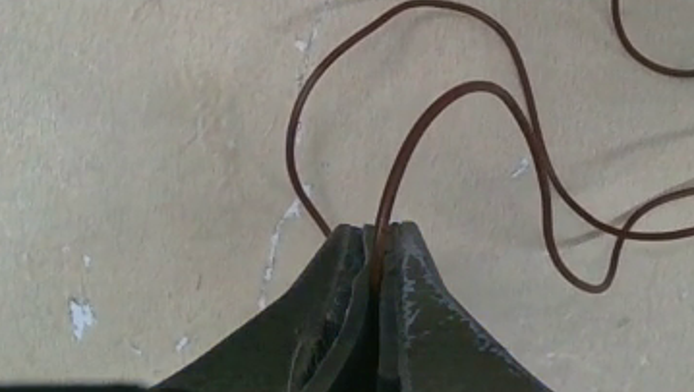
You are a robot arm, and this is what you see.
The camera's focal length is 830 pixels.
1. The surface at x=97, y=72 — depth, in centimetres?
The camera is 18.9 centimetres from the surface at x=97, y=72.
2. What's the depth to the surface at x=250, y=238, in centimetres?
Somewhere near 19.7 centimetres.
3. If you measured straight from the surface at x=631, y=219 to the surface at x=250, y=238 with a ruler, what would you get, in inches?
Around 3.8 inches.
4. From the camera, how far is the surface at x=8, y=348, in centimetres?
Approximately 19.2 centimetres.
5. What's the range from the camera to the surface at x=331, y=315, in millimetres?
Somewhere near 100 millimetres.
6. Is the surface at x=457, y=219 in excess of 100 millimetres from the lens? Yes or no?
Yes.
